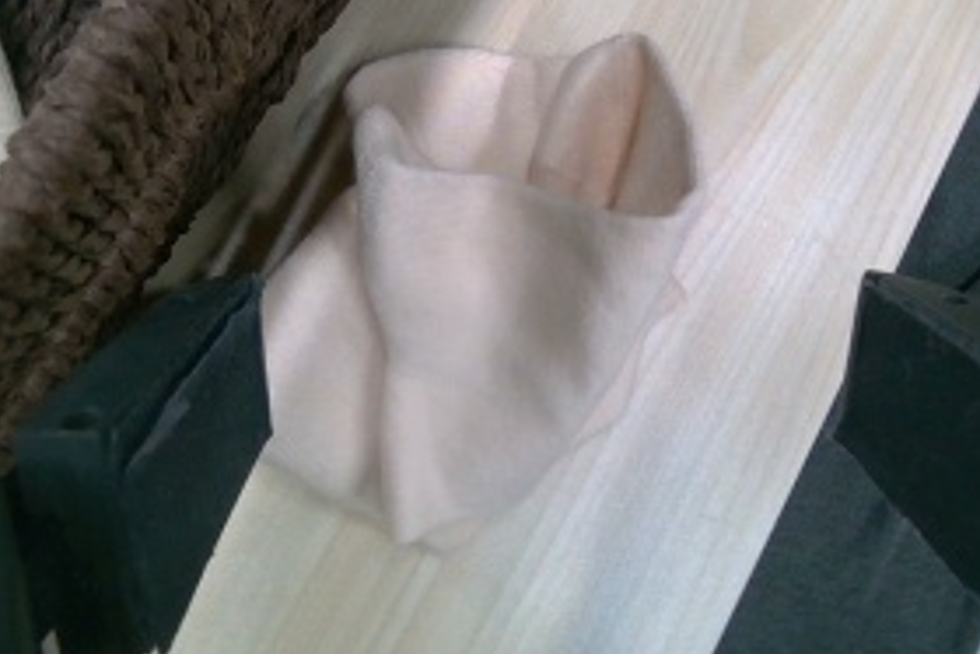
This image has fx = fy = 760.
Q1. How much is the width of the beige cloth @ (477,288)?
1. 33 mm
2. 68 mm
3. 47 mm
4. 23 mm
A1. 2

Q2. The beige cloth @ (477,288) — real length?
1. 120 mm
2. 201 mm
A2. 1

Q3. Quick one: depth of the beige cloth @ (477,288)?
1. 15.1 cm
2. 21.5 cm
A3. 1

